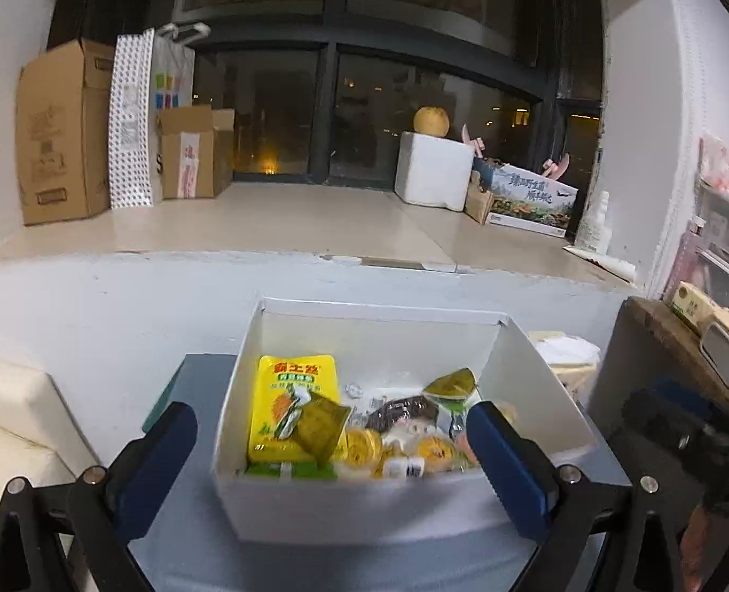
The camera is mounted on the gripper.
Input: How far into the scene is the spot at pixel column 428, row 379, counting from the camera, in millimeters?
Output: 388 mm
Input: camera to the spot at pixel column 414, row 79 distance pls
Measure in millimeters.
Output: 787 mm
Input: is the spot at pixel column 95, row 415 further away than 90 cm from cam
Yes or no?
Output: no
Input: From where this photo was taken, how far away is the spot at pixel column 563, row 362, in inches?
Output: 13.1 in
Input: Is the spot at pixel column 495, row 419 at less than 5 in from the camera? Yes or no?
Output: yes
